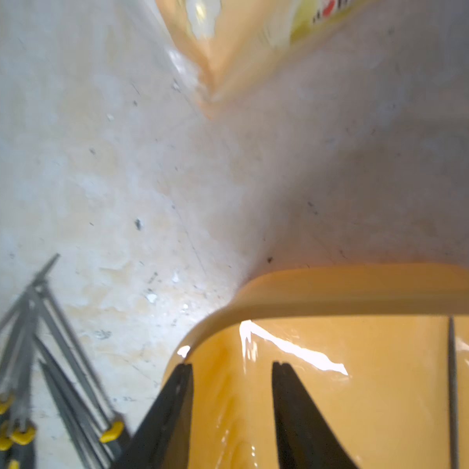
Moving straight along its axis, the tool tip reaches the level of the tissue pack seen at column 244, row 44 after 2 inches.
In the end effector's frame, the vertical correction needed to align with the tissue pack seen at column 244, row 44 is 4 inches up.
